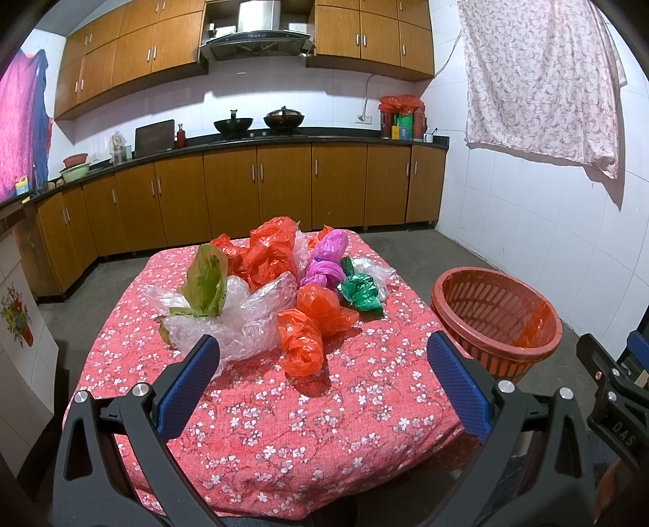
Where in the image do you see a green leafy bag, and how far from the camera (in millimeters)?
[207, 280], 243 millimeters

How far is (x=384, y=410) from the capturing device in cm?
21.6

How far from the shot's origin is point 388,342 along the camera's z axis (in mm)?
306

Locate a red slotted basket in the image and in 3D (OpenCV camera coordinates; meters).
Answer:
(499,316), at (0.400, 0.122, 0.465)

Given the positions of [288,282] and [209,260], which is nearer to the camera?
[209,260]

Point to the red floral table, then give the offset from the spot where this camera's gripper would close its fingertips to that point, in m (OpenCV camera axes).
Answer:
[284, 426], offset (-0.038, 0.121, 0.071)

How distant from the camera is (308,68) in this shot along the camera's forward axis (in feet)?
5.678

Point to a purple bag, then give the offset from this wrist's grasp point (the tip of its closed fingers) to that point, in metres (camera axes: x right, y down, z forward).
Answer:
[326, 265], offset (0.002, -0.032, 0.220)

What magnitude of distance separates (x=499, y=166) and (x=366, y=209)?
42.28 inches

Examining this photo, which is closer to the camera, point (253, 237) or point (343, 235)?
point (253, 237)

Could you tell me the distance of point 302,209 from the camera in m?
1.786

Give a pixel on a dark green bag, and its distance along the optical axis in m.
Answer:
(361, 292), 0.362 m

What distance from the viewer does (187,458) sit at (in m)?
0.151

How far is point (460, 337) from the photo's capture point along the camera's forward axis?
31.1cm

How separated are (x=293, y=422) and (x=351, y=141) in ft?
5.773

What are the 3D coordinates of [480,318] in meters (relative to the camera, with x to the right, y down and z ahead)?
(0.365, 0.129, 0.497)

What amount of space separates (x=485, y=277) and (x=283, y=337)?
45.3cm

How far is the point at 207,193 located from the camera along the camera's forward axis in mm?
1556

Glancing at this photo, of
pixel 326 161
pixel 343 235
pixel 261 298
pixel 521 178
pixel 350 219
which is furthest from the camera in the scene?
pixel 350 219

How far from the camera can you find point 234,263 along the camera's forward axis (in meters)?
0.351

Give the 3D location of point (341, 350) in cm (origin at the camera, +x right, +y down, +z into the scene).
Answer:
(2.1, 10.6, 29.5)

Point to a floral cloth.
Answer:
[539, 81]

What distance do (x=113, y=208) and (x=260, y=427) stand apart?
2030 millimetres
